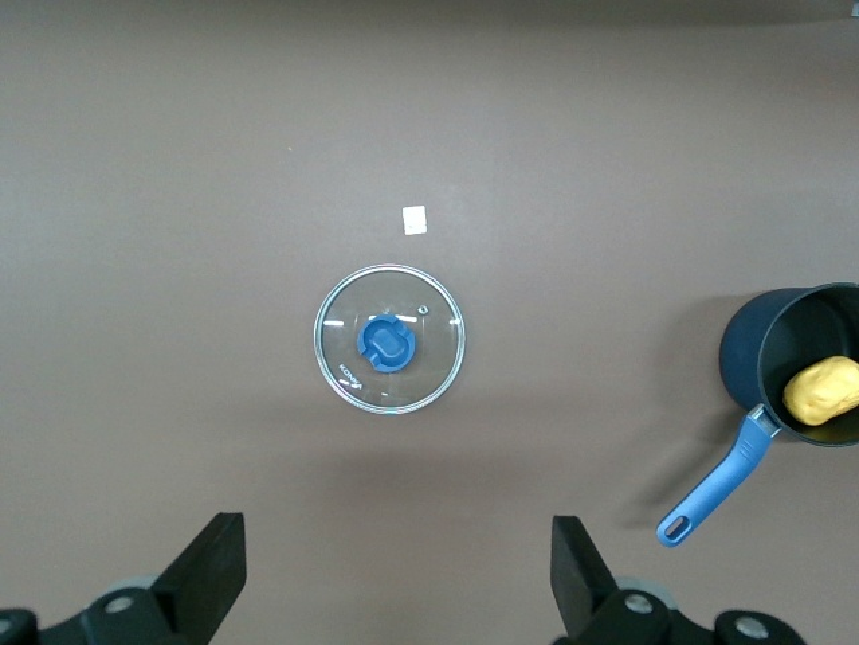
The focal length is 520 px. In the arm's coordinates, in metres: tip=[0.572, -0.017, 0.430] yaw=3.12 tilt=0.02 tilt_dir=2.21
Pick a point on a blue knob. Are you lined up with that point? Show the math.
Blue knob: at (385, 341)
Going straight down, the gripper lands at: (421, 344)
Offset right in the picture ≈ -0.037 m
Offset up in the picture ≈ 0.009 m
Picture right, in the arm's axes = (cos(yaw), sin(yaw)) = (cos(3.12), sin(3.12)) = (-1.000, 0.022)
Picture up, in the arm's axes = (-sin(yaw), cos(yaw)) = (-0.022, -1.000)
Move = offset right · picture right + offset up · picture up = -0.037 · (-1.000, 0.022) + 0.009 · (-0.022, -1.000) = (0.037, -0.010) m
New position = tip + move = (0.572, -0.017) + (0.037, -0.010) = (0.609, -0.027) m
Distance to move = √(0.037² + (-0.010)²) = 0.038 m
Lined up (within 0.02 m)? 0.038 ≥ 0.02, so no
